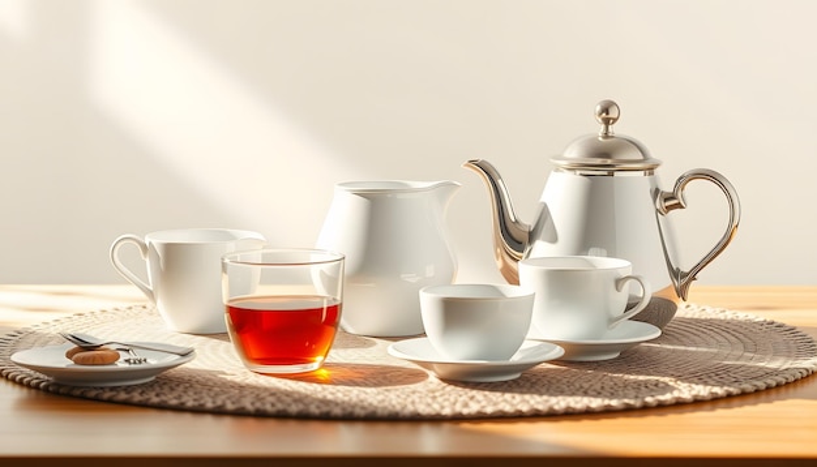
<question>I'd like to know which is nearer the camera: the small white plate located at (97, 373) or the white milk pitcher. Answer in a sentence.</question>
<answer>It looks like the small white plate is nearer.</answer>
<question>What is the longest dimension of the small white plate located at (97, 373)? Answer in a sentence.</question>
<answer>It's about 0.13m long.</answer>
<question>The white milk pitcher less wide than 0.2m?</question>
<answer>yes</answer>
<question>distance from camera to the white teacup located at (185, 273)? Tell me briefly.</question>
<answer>Approximately 1.40m.</answer>
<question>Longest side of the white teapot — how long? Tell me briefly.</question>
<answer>Around 0.22m long.</answer>
